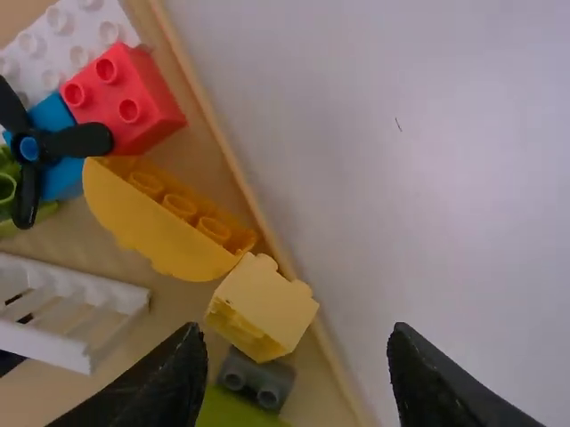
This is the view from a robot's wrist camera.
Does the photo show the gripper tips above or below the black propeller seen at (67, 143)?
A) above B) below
B
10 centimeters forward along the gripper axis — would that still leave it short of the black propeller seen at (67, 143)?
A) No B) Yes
A
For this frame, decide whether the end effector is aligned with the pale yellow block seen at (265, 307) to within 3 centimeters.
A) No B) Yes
B
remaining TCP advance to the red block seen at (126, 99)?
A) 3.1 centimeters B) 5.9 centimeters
B
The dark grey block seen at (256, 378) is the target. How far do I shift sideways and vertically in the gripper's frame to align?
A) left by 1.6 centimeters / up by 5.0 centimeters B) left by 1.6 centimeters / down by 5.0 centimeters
B
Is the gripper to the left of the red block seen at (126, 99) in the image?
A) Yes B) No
B
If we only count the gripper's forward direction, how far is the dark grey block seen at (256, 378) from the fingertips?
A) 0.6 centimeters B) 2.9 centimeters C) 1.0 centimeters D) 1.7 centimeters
B
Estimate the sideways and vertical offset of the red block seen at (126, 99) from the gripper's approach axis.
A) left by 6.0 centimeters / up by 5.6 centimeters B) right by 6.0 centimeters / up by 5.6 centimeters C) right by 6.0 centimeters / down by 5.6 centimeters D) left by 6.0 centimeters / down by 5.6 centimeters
A
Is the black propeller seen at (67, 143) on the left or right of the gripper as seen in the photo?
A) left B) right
A
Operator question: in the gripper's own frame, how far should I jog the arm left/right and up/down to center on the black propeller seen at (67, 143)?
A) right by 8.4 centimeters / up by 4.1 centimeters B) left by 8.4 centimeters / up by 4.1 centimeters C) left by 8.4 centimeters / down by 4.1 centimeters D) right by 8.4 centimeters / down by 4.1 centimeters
B
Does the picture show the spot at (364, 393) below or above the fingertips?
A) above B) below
B
